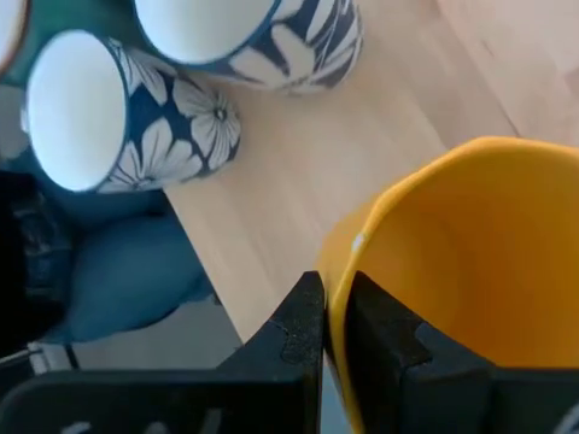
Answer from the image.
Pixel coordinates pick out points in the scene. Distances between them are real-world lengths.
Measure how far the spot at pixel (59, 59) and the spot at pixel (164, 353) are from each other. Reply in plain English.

Measured point to point, the spot at pixel (59, 59) and the spot at pixel (164, 353) are 146.5cm apart.

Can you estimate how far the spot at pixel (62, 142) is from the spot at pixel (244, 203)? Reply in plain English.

Measured point to point, the spot at pixel (244, 203) and the spot at pixel (62, 142) are 12.0cm apart.

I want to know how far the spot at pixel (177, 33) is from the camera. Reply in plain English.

The camera sees the spot at pixel (177, 33) at a depth of 16.6cm.

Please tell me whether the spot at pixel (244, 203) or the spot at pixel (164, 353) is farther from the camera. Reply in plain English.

Between the spot at pixel (244, 203) and the spot at pixel (164, 353), the one lying at greater depth is the spot at pixel (164, 353).

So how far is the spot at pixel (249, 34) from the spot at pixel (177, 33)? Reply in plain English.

The spot at pixel (177, 33) lies at a distance from the spot at pixel (249, 34) of about 3.6cm.

